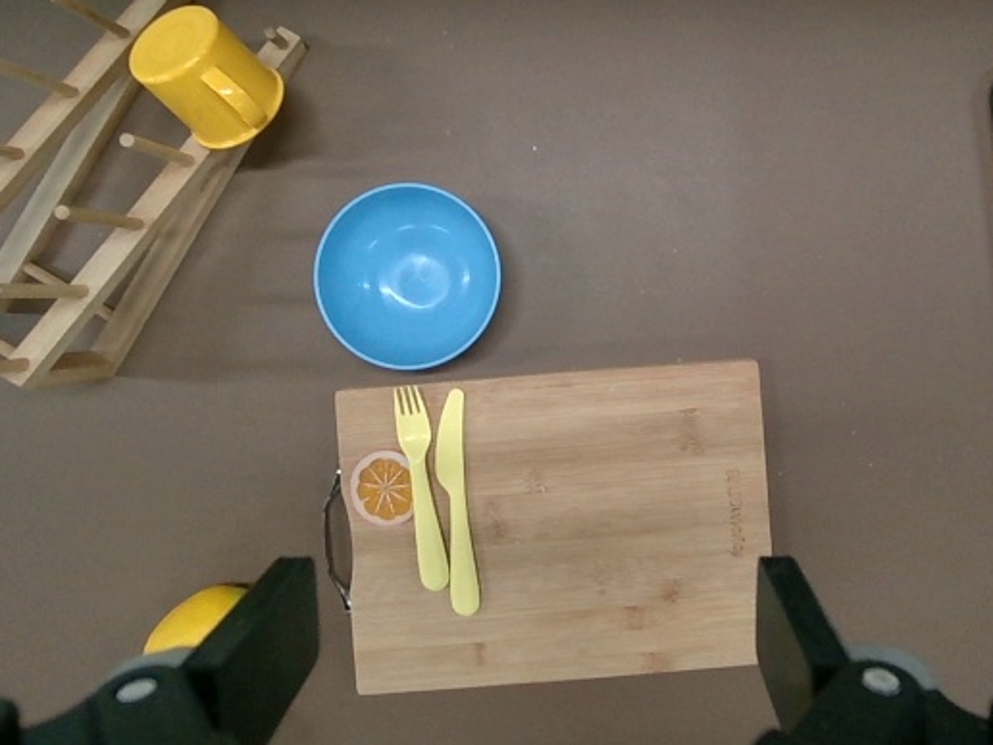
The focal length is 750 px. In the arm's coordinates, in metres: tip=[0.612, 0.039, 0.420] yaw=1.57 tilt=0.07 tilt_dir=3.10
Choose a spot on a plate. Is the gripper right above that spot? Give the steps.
Plate: pixel (407, 262)
Where the gripper would land: (572, 359)
Error right in the image: about -0.127 m
Error up in the image: about 0.079 m
Image right, in the arm's axes = (cos(yaw), sin(yaw)) = (cos(1.57), sin(1.57)) = (0.001, 1.000)
Image up, in the arm's axes = (-sin(yaw), cos(yaw)) = (-1.000, 0.001)
Move = error right * image right + error up * image up = -0.127 * (0.001, 1.000) + 0.079 * (-1.000, 0.001) = (-0.079, -0.127) m
New position = tip + move = (0.612, 0.039) + (-0.079, -0.127) = (0.533, -0.088) m
Length of the move = sqrt((-0.079)^2 + (-0.127)^2) = 0.150 m
Lined up (within 0.02 m)? 0.150 >= 0.02, so no
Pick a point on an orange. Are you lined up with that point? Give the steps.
Orange: pixel (380, 476)
Where the gripper would land: (572, 359)
Error right in the image: about -0.150 m
Error up in the image: about -0.085 m
Image right, in the arm's axes = (cos(yaw), sin(yaw)) = (cos(1.57), sin(1.57)) = (0.001, 1.000)
Image up, in the arm's axes = (-sin(yaw), cos(yaw)) = (-1.000, 0.001)
Move = error right * image right + error up * image up = -0.150 * (0.001, 1.000) + (-0.085) * (-1.000, 0.001) = (0.085, -0.150) m
New position = tip + move = (0.612, 0.039) + (0.085, -0.150) = (0.697, -0.111) m
Length of the move = sqrt(0.085^2 + (-0.150)^2) = 0.172 m
Lined up (within 0.02 m)? 0.172 >= 0.02, so no
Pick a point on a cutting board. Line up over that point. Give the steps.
Cutting board: pixel (620, 480)
Where the gripper would land: (572, 359)
Error right in the image: about 0.036 m
Error up in the image: about -0.093 m
Image right, in the arm's axes = (cos(yaw), sin(yaw)) = (cos(1.57), sin(1.57)) = (0.001, 1.000)
Image up, in the arm's axes = (-sin(yaw), cos(yaw)) = (-1.000, 0.001)
Move = error right * image right + error up * image up = 0.036 * (0.001, 1.000) + (-0.093) * (-1.000, 0.001) = (0.093, 0.036) m
New position = tip + move = (0.612, 0.039) + (0.093, 0.036) = (0.705, 0.075) m
Length of the move = sqrt(0.093^2 + 0.036^2) = 0.100 m
Already lined up (within 0.02 m)? 0.100 >= 0.02, so no
